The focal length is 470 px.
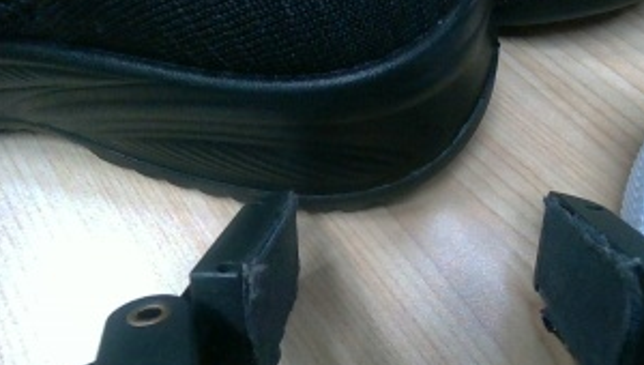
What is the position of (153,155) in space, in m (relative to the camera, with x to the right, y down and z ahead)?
(-0.041, -0.006, 0.121)

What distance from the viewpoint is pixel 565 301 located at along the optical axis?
0.243 feet

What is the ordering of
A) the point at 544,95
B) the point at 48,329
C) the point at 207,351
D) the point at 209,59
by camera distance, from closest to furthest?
the point at 207,351 → the point at 209,59 → the point at 48,329 → the point at 544,95

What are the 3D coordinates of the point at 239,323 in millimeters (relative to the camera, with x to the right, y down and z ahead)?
(-11, 18, 62)

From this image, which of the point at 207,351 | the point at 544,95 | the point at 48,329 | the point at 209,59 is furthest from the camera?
the point at 544,95

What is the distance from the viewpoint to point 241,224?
0.078 meters

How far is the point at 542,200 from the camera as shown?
11.4 cm

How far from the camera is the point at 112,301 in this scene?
112 millimetres

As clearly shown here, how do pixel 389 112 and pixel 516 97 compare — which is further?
pixel 516 97

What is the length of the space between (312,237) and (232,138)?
31 mm

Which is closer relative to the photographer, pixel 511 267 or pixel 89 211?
pixel 511 267

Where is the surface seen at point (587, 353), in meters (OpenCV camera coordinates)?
(0.041, 0.027, 0.067)

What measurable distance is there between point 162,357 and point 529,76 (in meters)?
0.128

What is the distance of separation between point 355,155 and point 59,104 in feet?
0.219

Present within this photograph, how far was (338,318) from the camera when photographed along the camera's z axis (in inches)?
4.10

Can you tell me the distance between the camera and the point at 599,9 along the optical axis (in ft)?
0.439

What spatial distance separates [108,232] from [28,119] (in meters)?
0.033

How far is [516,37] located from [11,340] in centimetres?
16.0

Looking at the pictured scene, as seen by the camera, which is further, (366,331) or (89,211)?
(89,211)

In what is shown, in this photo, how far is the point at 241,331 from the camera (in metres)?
0.062

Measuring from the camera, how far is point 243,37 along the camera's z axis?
8.7 cm

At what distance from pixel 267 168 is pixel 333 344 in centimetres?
4.3

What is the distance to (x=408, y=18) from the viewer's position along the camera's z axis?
9.0 cm
